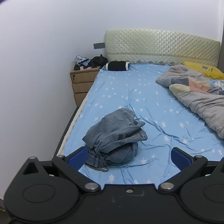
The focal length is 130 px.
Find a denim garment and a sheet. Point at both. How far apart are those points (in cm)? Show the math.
Denim garment: pixel (114, 136), depth ≈ 50.7 cm
Sheet: pixel (161, 106), depth ≈ 91.0 cm
Gap across the image ≈ 32.1 cm
Depth gap = 91.0 - 50.7 = 40.3 cm
Distance = √(gap across the image² + depth gap²) = √(32.1² + 40.3²) = 51.5 cm
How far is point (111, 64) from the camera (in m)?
1.509
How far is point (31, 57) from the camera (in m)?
0.748
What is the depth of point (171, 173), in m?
0.518
